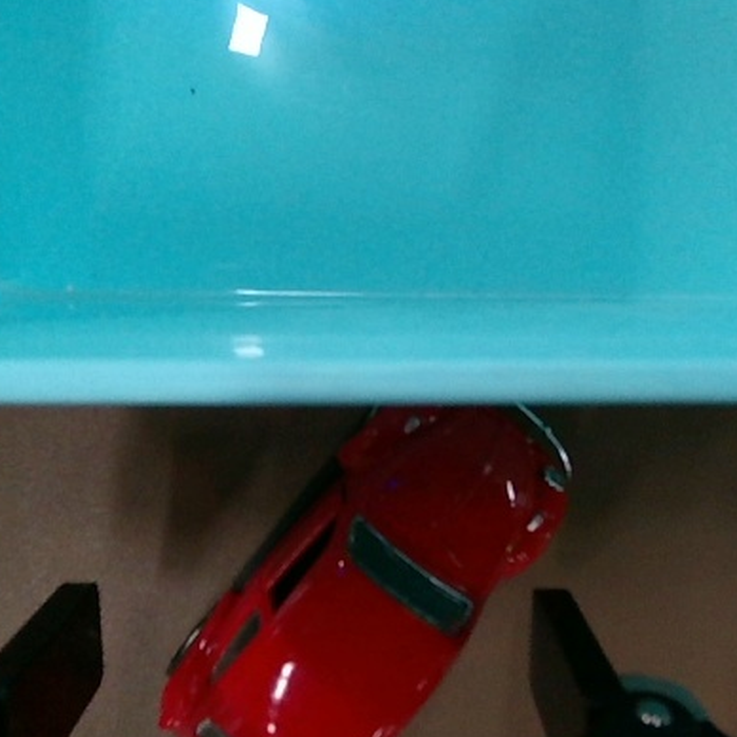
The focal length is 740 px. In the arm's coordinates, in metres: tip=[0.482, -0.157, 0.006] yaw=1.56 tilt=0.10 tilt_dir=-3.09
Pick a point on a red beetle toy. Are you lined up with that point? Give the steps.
Red beetle toy: pixel (377, 610)
Where the gripper would land: (322, 604)
Offset right in the picture ≈ 0.012 m
Offset up in the picture ≈ 0.004 m
Picture right, in the arm's axes = (cos(yaw), sin(yaw)) = (cos(1.56), sin(1.56)) = (0.011, 1.000)
Picture up, in the arm's axes = (-sin(yaw), cos(yaw)) = (-1.000, 0.011)
Move = offset right × picture right + offset up × picture up = 0.012 × (0.011, 1.000) + 0.004 × (-1.000, 0.011) = (-0.004, 0.012) m
New position = tip + move = (0.482, -0.157) + (-0.004, 0.012) = (0.478, -0.145) m
Distance to move = √((-0.004)² + 0.012²) = 0.013 m
Lined up (within 0.02 m)? 0.013 < 0.02, so yes
